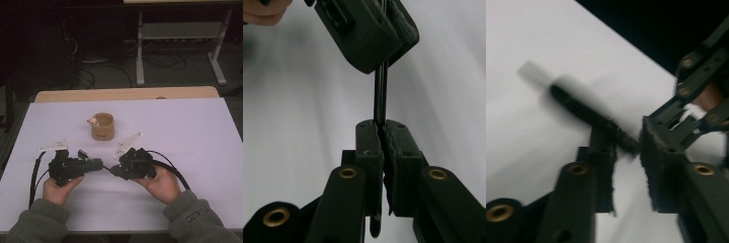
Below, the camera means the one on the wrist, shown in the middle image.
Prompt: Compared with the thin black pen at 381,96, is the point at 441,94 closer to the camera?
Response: no

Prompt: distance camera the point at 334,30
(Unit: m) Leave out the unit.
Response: 0.078

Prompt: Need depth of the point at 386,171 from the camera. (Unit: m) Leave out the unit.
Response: 0.087

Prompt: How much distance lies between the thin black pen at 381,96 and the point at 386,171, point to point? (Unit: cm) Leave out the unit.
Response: 3.1

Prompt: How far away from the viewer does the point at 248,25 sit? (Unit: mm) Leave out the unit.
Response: 229

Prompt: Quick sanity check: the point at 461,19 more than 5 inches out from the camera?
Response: yes

